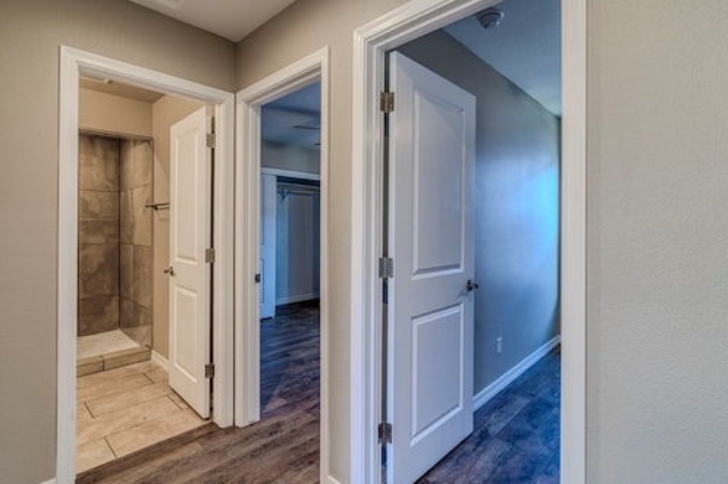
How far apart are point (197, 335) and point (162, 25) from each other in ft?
6.27

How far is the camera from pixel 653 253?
92 centimetres

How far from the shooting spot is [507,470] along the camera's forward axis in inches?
78.3

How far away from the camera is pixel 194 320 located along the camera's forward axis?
2.57 m

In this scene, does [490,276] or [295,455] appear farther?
[490,276]

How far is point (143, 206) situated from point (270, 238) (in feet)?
6.62

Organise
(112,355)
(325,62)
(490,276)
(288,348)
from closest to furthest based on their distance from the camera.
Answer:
(325,62) → (490,276) → (112,355) → (288,348)

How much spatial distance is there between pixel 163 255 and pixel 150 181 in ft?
2.56

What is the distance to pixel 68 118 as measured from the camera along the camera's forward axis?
179 centimetres

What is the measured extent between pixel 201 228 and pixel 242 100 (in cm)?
86

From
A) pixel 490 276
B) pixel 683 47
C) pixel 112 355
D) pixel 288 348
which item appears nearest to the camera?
pixel 683 47

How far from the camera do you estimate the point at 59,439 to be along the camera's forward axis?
5.97ft

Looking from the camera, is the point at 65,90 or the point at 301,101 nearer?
the point at 65,90

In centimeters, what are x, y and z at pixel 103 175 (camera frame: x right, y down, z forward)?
(-286, -75, 410)

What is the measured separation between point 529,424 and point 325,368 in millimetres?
1521

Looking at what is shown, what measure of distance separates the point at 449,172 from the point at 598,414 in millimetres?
1313

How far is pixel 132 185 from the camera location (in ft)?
12.8

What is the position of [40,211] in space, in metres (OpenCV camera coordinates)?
(-1.51, -0.15, 1.75)

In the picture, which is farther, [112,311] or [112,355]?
[112,311]

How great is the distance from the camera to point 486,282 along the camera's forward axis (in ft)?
8.95

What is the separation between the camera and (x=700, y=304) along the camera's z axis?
868mm

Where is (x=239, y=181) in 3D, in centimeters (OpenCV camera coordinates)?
(-79, -39, 235)

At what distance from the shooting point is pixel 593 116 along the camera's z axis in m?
0.99
